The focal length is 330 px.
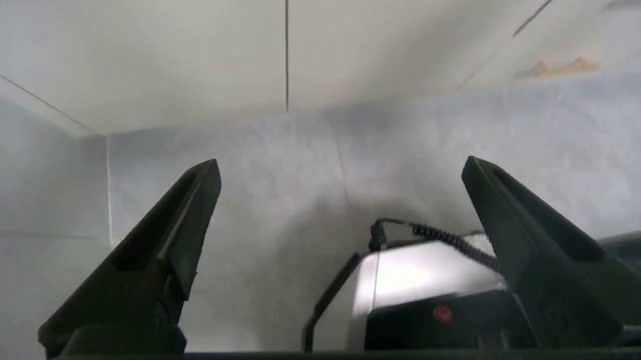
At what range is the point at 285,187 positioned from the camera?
0.808m

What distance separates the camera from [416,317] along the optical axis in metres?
0.565

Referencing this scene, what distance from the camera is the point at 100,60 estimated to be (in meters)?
0.454

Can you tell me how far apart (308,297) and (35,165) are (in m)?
0.583

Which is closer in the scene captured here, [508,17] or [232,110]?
[508,17]

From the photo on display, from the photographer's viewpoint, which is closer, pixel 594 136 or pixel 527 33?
pixel 527 33

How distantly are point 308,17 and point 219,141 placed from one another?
1.486 ft

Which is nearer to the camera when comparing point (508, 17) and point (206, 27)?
point (206, 27)

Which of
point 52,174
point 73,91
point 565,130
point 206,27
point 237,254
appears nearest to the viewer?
point 206,27

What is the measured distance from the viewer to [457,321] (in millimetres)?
563

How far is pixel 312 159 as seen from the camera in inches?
32.63

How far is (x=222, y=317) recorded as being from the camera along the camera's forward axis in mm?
735

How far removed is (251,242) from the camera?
77.3 centimetres

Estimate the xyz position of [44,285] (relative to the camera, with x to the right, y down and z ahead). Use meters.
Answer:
(-0.459, 0.172, 0.549)

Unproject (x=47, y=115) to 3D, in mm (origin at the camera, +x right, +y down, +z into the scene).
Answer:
(-475, -121, 574)

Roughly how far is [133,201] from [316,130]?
0.471m

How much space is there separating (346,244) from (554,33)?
0.594 m

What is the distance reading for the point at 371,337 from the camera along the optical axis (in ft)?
1.831

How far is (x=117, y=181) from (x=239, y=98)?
38.0cm

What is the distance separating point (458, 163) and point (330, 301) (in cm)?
52.9

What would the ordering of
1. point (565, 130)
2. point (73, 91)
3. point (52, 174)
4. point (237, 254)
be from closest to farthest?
point (73, 91) < point (52, 174) < point (237, 254) < point (565, 130)

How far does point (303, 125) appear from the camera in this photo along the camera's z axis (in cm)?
84.3

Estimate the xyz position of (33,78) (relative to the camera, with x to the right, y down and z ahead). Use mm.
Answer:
(-406, -152, 468)
